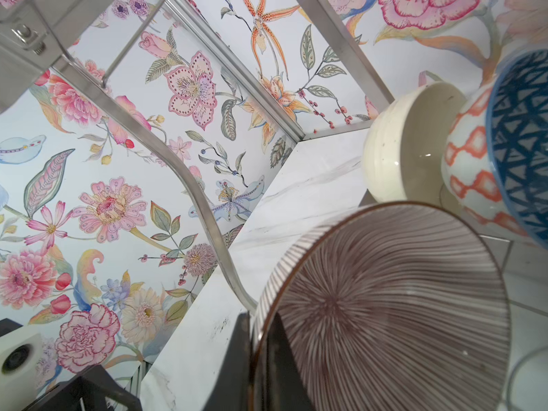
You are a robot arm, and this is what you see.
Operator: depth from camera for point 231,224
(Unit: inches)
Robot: 26.8 inches
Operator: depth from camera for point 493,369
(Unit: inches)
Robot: 4.4 inches
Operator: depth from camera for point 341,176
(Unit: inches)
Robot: 17.1 inches
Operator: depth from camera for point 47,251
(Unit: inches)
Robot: 18.9 inches
